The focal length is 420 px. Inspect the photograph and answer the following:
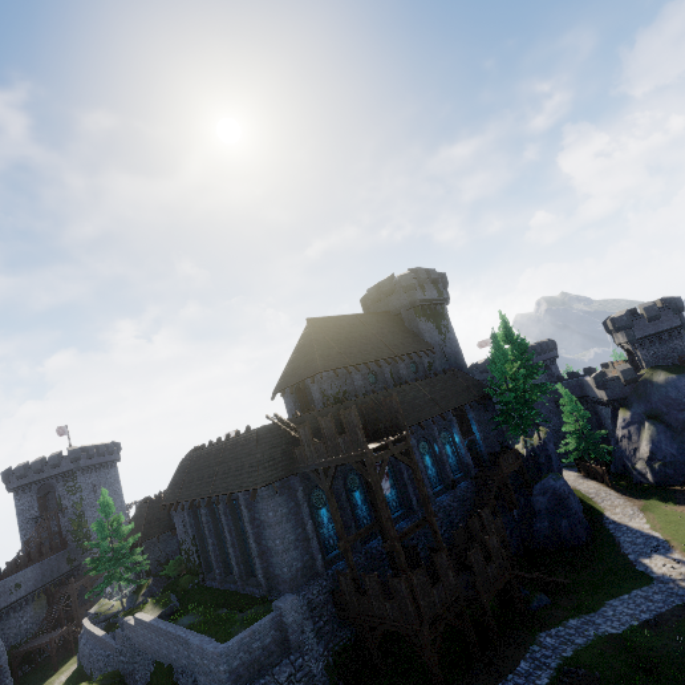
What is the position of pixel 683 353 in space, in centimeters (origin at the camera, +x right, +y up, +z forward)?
(3809, -138, 4664)

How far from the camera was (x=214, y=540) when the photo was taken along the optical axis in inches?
1144

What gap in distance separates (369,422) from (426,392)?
14213mm

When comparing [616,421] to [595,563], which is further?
[616,421]

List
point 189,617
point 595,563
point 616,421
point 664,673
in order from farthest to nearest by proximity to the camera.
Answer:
point 616,421
point 595,563
point 189,617
point 664,673

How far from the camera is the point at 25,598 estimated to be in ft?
166

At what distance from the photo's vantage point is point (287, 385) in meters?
36.2

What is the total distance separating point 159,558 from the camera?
135ft

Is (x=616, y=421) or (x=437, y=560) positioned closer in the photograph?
(x=437, y=560)

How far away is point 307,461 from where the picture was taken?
2392 cm

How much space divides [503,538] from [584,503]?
17.1m

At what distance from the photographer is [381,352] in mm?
38704

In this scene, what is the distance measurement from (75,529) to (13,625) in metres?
14.1

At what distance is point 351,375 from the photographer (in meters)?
35.3

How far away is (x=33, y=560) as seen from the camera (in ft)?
179

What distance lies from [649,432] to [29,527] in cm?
8060

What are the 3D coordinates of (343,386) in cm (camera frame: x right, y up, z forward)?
(9, -368, 3452)

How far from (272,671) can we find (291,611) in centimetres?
246

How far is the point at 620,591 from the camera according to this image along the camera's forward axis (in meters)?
27.1

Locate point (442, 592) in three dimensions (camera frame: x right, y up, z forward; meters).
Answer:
(4.86, -12.11, 20.62)

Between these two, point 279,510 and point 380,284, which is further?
point 380,284

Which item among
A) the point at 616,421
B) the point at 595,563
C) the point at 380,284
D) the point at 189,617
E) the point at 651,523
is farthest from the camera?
the point at 616,421

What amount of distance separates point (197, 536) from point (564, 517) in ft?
95.7
